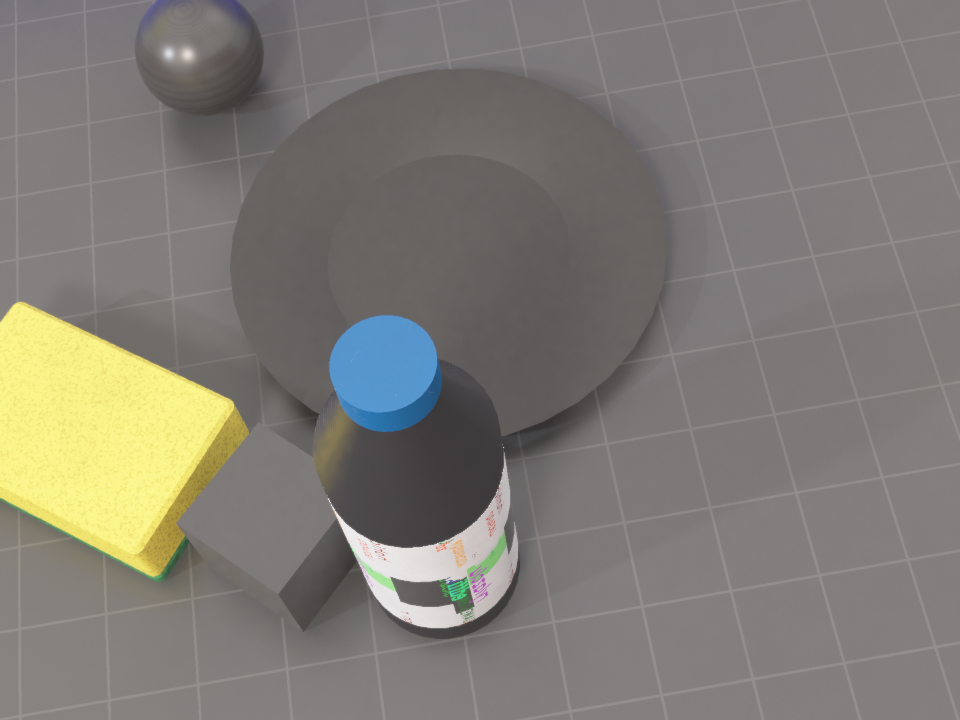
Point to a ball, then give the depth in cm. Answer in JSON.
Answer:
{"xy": [199, 54], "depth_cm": 60.2}

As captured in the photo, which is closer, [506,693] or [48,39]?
[506,693]

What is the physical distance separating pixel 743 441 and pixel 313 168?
22.1 centimetres

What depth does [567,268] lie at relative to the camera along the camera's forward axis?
0.59m

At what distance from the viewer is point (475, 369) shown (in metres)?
0.57

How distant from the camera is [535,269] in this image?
593 mm

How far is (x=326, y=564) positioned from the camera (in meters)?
0.52

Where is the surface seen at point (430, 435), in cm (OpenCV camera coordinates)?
(-1.4, 2.2, 40.3)

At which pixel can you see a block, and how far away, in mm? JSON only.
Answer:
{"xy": [271, 528], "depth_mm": 503}

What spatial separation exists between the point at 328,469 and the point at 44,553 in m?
0.19

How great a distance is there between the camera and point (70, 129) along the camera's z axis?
651 millimetres

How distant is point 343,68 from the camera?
2.148 ft

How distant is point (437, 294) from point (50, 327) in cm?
15.7

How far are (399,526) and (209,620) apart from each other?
0.15m

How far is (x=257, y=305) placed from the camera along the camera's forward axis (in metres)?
0.58

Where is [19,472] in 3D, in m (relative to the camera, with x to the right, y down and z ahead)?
(-0.175, 0.043, 0.533)

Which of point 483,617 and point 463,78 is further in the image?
point 463,78

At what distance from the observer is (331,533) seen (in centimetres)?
50.6

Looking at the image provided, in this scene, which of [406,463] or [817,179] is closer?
[406,463]
